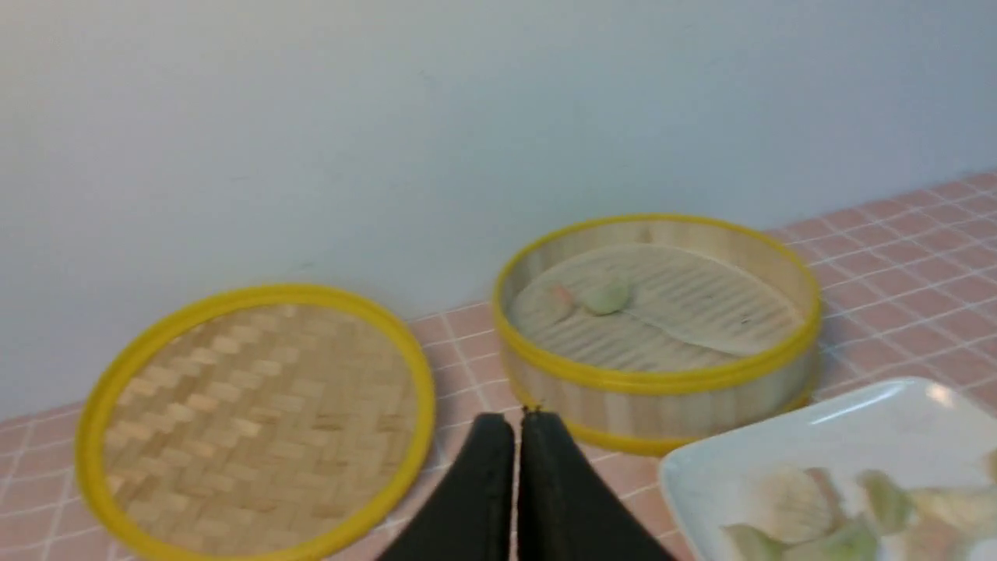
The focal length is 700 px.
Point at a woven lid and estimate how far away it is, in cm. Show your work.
Location: (265, 449)
Edges: (104, 422), (431, 422)
Size in the image = 431 - 104 = 327 px
Actual size: about 24.5 cm
Distance from the camera = focal length * actual size / size in the image = 700 * 24.5 / 327 = 52.4 cm
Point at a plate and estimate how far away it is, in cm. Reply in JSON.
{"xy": [901, 427], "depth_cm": 48.9}
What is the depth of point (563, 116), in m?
0.64
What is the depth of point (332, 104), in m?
0.57
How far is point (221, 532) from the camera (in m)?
0.48
